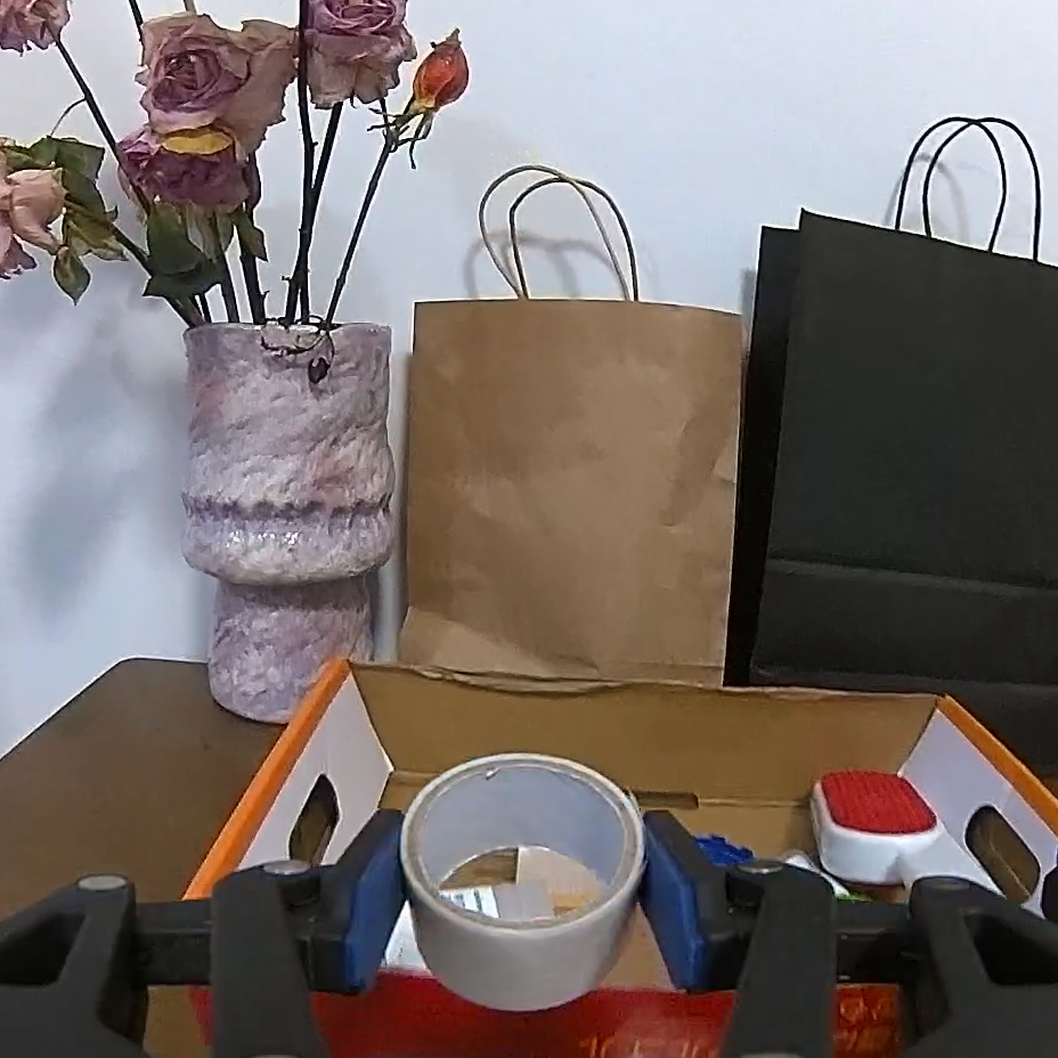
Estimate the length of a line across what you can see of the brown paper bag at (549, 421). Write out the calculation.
Actual size ≈ 20.3 cm
Edges: (409, 414), (737, 432)
Apparent size = √((737 − 409)² + (432 − 414)²) = 328 px
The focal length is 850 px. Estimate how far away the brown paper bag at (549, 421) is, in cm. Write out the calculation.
Distance = focal length × actual size / apparent size = 850 × 20.3 / 328 = 52.6 cm
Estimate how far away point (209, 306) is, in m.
0.47
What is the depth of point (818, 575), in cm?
46.2
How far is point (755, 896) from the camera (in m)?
0.10
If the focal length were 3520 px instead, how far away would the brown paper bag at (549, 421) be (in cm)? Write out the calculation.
Distance = focal length × actual size / apparent size = 3520 × 20.3 / 328 = 217.9 cm
